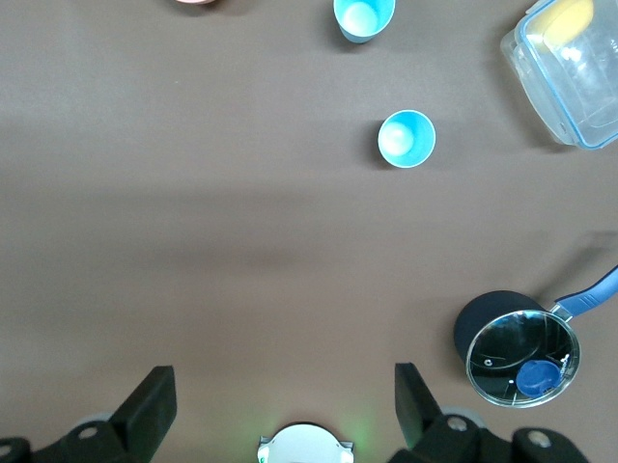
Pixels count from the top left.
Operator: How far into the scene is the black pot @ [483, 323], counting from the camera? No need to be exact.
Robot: Its depth is about 57 centimeters.
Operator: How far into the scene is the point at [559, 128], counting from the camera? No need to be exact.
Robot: Its depth is about 54 centimeters.
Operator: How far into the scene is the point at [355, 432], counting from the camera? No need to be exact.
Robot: Its depth is about 73 centimeters.
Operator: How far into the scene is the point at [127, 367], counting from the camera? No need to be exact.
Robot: Its depth is about 72 centimeters.
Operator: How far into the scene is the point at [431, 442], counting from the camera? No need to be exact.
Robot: Its depth is about 10 centimeters.
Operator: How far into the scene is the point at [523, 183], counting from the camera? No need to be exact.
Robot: Its depth is about 59 centimeters.
